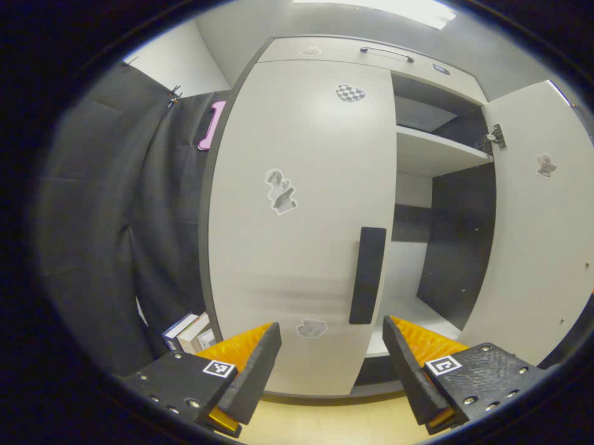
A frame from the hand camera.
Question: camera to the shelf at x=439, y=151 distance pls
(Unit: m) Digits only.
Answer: 0.288

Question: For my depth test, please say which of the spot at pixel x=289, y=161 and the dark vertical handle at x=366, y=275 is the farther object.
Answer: spot at pixel x=289, y=161

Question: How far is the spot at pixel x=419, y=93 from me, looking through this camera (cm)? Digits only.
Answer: 28.5

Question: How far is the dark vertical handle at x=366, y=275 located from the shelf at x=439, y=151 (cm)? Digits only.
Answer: 31.2

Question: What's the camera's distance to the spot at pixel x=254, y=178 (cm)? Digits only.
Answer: 25.3

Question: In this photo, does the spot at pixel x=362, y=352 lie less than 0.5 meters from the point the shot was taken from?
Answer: Yes.

